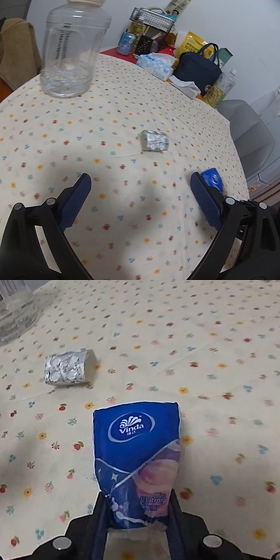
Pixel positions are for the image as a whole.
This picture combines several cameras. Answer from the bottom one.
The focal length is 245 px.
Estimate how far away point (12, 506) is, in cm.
16.3
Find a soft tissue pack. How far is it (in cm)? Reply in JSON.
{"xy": [137, 456], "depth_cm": 11.8}
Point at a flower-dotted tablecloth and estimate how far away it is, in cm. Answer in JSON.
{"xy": [274, 385], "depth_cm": 18.4}
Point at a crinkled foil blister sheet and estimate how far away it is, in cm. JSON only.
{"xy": [67, 369], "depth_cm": 20.7}
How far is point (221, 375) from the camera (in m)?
0.20
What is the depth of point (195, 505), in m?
0.14
